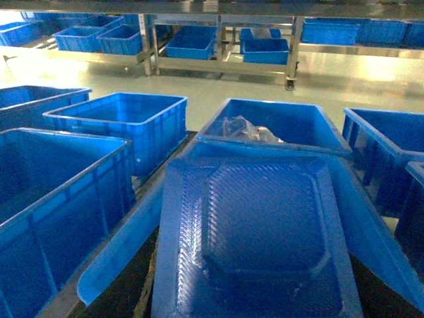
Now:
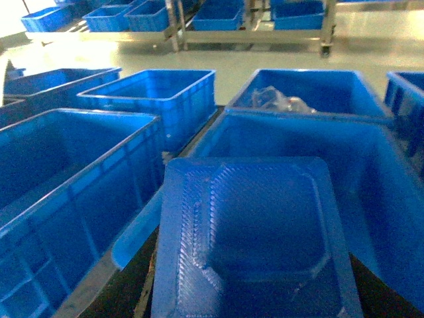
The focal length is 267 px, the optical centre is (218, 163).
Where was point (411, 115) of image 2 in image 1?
[365, 148]
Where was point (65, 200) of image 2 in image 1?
[25, 228]
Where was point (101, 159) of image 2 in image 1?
[68, 184]
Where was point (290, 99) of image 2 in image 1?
[258, 129]
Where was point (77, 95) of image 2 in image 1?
[43, 114]
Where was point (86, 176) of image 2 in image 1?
[50, 202]
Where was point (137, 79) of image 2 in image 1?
[108, 101]
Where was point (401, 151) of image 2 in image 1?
[359, 181]
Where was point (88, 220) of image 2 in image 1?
[48, 249]
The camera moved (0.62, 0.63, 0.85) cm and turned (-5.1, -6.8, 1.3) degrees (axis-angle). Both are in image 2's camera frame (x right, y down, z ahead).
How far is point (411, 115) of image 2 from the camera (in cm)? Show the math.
In image 1: (365, 148)
Lens distortion: small
Without the rotation = (365, 148) rotated by (5.1, 6.8, -1.3) degrees = (411, 118)
Disparity in y = 118 - 115 = 3 px, too small to triangulate
Estimated depth ~ 70.1 cm
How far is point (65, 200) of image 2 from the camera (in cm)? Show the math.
In image 1: (25, 228)
Lens distortion: small
Without the rotation = (25, 228) rotated by (5.1, 6.8, -1.3) degrees = (73, 203)
Disparity in x = 73 - 65 = 8 px, too small to triangulate
Estimated depth ~ 37.3 cm
